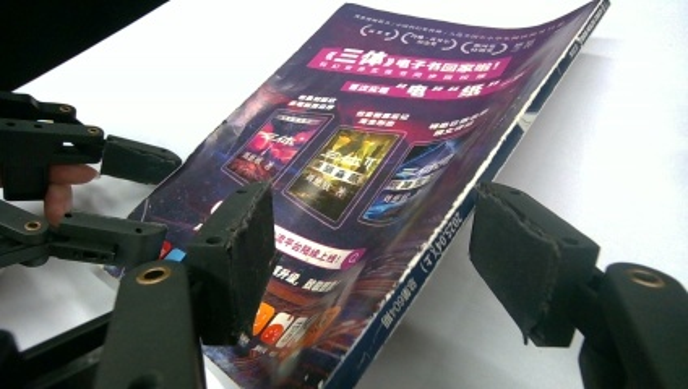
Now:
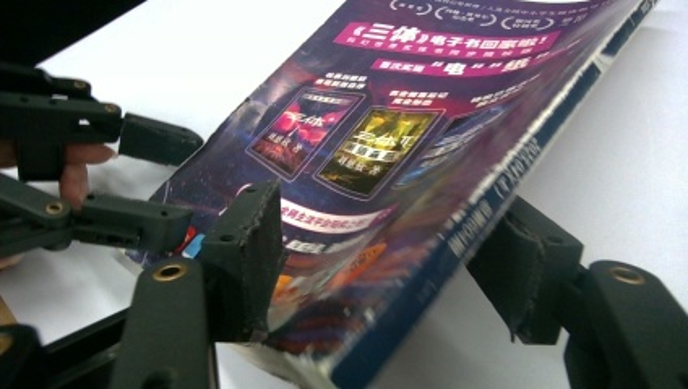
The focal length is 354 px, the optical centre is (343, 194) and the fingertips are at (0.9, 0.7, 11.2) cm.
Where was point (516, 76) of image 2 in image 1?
[470, 106]
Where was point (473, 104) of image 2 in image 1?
[431, 131]
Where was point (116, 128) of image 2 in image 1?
[98, 150]
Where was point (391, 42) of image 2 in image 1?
[360, 66]
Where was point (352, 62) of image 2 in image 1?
[324, 85]
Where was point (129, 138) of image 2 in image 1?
[110, 159]
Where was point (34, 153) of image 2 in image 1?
[20, 174]
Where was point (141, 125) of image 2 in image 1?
[123, 146]
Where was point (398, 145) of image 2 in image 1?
[362, 166]
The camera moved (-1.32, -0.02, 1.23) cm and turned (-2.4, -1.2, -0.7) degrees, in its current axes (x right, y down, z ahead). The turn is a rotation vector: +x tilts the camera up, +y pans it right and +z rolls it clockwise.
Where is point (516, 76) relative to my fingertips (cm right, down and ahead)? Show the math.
Match in image 1: (470, 106)
Lens distortion: small
Without the rotation = (470, 106) rotated by (2.4, 1.2, 0.7) degrees = (481, 91)
Disparity in x = 481 − 516 = -35 px
Pixels from centre = 481 − 343 = 138 px
Depth = (focal length × move right − pixels from centre × move ahead) / disparity = (354 × (-1.32) − 138 × 1.23) / (-35) = (-467.28 − 169.74) / (-35) = -637.02 / (-35) = 18.2 cm
Right of the camera = (x − centre x) × depth / focal length = (516 − 343) × 18.2 / 354 = 8.9 cm
Down from the camera = (y − centre y) × depth / focal length = (76 − 194) × 18.2 / 354 = -6.1 cm
Offset = (right, down, depth) − fingertips = (8.9, -6.1, 18.2) − (0.9, 0.7, 11.2) = (8.0, -6.8, 7.0) cm
Between the fingers? no
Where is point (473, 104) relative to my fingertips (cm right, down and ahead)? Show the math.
Match in image 1: (431, 131)
Lens distortion: small
Without the rotation = (431, 131) rotated by (2.4, 1.2, 0.7) degrees = (441, 116)
Disparity in x = 441 − 473 = -32 px
Pixels from centre = 441 − 343 = 98 px
Depth = (focal length × move right − pixels from centre × move ahead) / disparity = (354 × (-1.32) − 98 × 1.23) / (-32) = (-467.28 − 120.54) / (-32) = -587.82 / (-32) = 18.4 cm
Right of the camera = (x − centre x) × depth / focal length = (473 − 343) × 18.4 / 354 = 6.8 cm
Down from the camera = (y − centre y) × depth / focal length = (104 − 194) × 18.4 / 354 = -4.7 cm
Offset = (right, down, depth) − fingertips = (6.8, -4.7, 18.4) − (0.9, 0.7, 11.2) = (5.9, -5.4, 7.2) cm
Between the fingers? no
